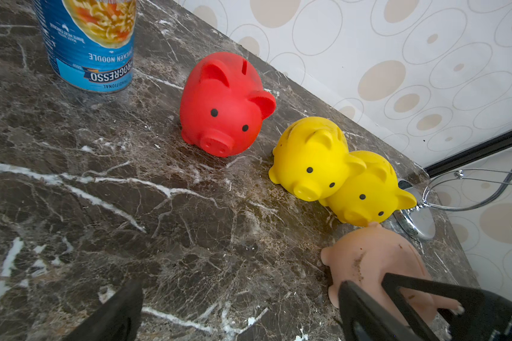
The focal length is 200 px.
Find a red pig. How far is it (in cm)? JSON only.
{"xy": [226, 106], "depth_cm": 20.2}
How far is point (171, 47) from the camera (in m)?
0.336
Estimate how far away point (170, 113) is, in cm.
27.8
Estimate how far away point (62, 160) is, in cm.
19.3
